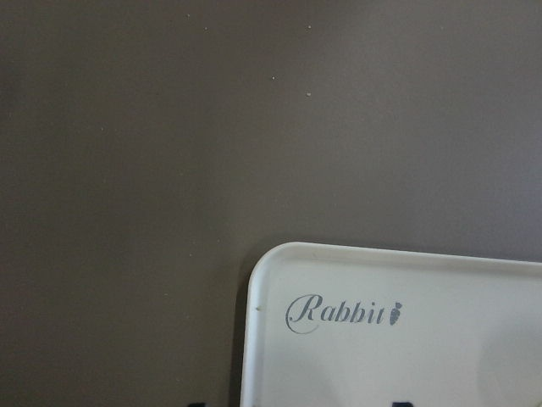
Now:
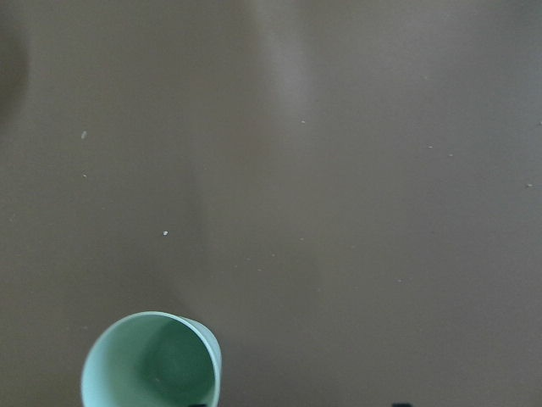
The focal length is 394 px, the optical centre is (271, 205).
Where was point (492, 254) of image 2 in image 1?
[219, 134]
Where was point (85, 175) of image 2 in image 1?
out of view
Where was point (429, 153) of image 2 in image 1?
[193, 25]
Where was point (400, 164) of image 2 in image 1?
[158, 27]
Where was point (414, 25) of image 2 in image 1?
out of view
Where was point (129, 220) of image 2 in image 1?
out of view
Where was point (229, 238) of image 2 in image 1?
out of view
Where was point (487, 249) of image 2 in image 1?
[216, 128]
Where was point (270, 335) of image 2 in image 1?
out of view
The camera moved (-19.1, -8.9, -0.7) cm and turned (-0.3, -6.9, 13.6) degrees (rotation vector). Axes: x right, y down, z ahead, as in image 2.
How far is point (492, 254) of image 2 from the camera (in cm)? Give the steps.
Match in image 1: (219, 134)
Lens distortion: small
Without the rotation = (219, 134) rotated by (0.3, 6.9, -13.6) degrees = (251, 141)
Parallax in x = 251 − 492 = -241 px
Pixels from centre = 251 − 271 = -20 px
Depth = (focal length × move right − pixels from centre × move ahead) ÷ parallax = (394 × (-19.1) − (-20) × (-0.7)) ÷ (-241) = (-7525.4 − 14) ÷ (-241) = -7539.4 ÷ (-241) = 31.3 cm
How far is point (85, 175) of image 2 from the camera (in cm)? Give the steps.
Match in image 1: out of view, so can't triangulate
Estimated depth ≈ 33.1 cm
